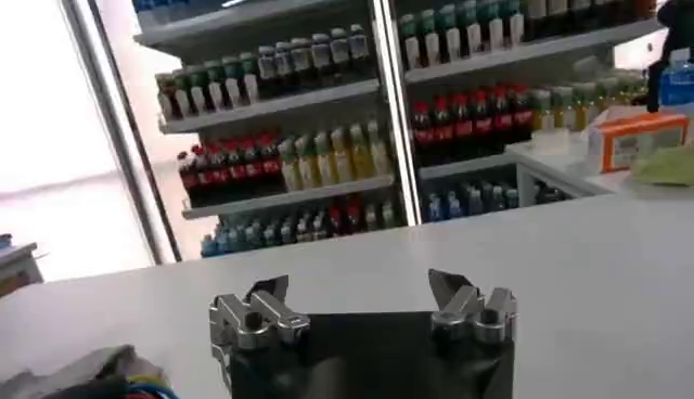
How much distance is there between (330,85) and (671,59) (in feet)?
3.257

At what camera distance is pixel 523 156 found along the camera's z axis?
39.99 inches

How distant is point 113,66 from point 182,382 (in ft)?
4.349

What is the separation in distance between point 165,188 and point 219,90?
1030 mm

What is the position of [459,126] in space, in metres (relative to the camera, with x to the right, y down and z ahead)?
(0.396, -0.293, 1.313)

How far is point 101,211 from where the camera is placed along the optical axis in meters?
2.250

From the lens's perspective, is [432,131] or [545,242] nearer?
[545,242]

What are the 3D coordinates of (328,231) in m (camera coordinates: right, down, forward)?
(-0.093, 0.100, 1.446)

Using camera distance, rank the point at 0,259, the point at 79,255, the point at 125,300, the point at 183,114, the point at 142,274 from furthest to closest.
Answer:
1. the point at 79,255
2. the point at 183,114
3. the point at 0,259
4. the point at 142,274
5. the point at 125,300

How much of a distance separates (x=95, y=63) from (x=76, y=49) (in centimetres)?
10.5

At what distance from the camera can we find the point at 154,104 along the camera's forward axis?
6.578 ft

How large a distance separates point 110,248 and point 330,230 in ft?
5.686

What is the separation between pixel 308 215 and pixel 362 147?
40.6 cm

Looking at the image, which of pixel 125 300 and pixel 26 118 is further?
pixel 26 118

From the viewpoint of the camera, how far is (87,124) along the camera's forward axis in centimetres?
209.1

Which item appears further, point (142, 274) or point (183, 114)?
point (183, 114)

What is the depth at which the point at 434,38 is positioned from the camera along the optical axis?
126.7 cm

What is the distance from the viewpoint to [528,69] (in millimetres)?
1513

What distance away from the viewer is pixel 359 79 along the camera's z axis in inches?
53.36

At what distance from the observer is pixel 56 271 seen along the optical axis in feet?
7.925

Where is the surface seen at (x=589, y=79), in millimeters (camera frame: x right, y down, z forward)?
(882, -469, 1314)

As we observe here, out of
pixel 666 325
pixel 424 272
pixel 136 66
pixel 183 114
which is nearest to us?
pixel 666 325

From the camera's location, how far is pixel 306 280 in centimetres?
52.9
